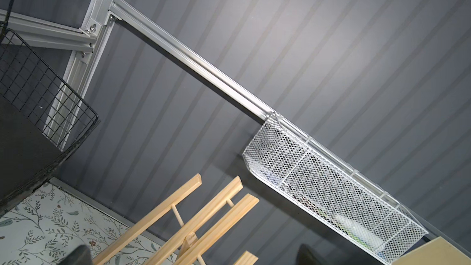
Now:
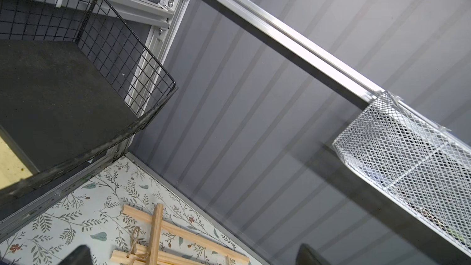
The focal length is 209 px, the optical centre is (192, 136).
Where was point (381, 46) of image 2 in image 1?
[269, 77]
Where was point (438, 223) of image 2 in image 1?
[311, 207]
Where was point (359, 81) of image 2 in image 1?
[256, 103]
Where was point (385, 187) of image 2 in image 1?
[277, 185]
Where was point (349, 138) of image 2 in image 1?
[253, 148]
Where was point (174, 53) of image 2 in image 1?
[99, 77]
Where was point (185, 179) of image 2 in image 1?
[119, 198]
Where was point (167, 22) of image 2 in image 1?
[90, 46]
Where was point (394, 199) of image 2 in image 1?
[284, 194]
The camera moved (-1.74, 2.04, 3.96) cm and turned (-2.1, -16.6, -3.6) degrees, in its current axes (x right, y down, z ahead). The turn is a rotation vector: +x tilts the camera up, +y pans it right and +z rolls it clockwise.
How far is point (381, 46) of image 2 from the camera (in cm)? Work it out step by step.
Match in image 1: (269, 77)
Lens distortion: small, but non-square pixels can throw off triangulation
Depth by eye ≈ 36.4 cm
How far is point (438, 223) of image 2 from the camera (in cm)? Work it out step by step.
Match in image 1: (311, 207)
Lens distortion: small, but non-square pixels can throw off triangulation
Depth by eye ≈ 31.8 cm
